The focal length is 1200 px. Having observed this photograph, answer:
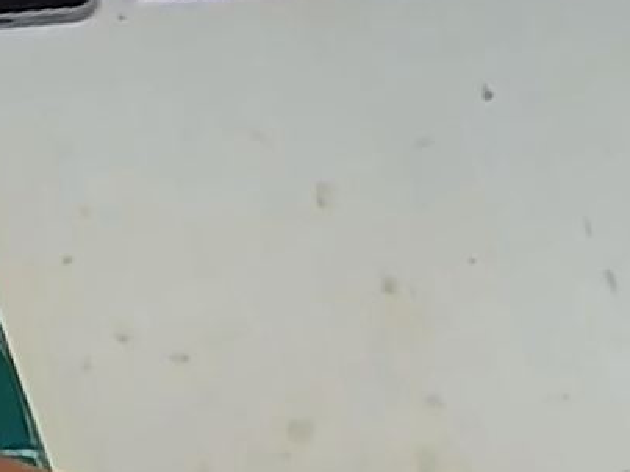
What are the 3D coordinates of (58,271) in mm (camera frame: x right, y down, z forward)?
(-89, 12, 408)

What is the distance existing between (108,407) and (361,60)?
0.17 meters

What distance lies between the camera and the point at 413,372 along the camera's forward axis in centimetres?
40.4

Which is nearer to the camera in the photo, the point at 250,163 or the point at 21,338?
the point at 21,338

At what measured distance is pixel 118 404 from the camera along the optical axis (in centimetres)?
38.3

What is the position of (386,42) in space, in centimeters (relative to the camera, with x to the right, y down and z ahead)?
(2.7, -7.5, 47.6)

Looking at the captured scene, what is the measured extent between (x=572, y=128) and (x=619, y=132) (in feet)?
0.06

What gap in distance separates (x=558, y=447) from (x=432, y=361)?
49 mm

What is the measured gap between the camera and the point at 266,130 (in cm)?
44.8

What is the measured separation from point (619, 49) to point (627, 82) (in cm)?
1.6

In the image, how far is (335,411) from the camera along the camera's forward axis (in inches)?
15.48

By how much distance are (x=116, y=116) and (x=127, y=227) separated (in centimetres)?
4.8

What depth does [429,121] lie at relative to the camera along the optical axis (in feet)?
1.51

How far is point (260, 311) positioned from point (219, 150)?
0.216 feet

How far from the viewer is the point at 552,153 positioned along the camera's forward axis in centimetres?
46.0

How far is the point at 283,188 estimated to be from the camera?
438 millimetres

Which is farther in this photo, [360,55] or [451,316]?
[360,55]

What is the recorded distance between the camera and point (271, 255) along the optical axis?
0.43 meters

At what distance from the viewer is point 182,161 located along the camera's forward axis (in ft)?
1.43

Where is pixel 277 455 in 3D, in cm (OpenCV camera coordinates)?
(-1.2, 7.0, 38.2)
